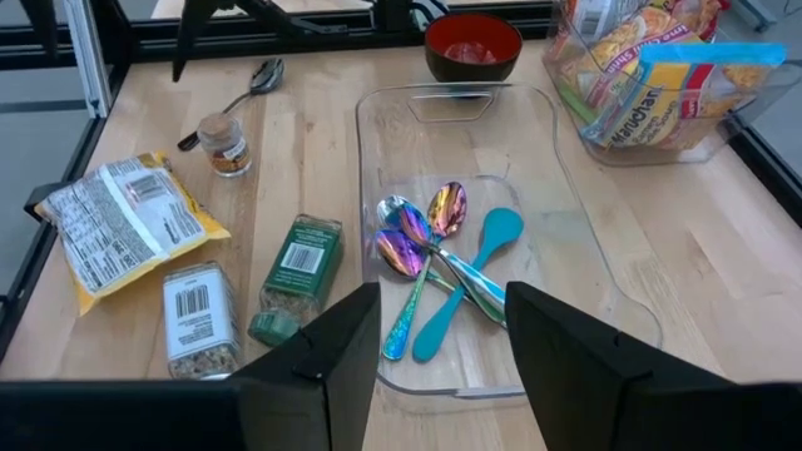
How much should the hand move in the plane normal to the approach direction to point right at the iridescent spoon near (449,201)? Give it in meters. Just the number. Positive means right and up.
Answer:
0.032, -0.055
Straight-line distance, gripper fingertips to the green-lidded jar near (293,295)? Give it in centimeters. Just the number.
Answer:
21.7
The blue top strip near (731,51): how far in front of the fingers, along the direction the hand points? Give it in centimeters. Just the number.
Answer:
27.3
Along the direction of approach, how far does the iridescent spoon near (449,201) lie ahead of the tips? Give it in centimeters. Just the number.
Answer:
27.1
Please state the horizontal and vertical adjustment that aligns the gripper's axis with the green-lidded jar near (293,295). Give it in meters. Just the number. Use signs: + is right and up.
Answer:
-0.093, -0.098
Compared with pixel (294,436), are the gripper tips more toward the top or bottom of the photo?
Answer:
top
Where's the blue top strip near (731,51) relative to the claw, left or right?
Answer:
right
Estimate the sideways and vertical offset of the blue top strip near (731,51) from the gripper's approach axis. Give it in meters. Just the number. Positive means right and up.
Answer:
0.264, 0.076
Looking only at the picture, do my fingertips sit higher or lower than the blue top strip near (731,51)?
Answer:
lower
